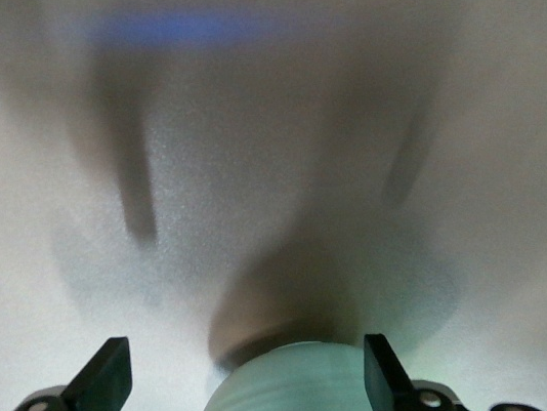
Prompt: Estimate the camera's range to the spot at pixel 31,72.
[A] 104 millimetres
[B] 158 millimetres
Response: A

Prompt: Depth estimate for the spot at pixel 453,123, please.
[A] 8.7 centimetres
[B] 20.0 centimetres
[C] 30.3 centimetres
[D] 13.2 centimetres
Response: D

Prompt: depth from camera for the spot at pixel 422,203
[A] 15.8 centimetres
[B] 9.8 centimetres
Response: A

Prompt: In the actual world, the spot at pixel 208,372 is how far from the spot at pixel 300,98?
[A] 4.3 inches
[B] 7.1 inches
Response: B

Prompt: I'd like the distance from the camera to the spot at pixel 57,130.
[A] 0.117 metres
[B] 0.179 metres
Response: A

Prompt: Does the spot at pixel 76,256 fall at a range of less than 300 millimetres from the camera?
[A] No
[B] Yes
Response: B

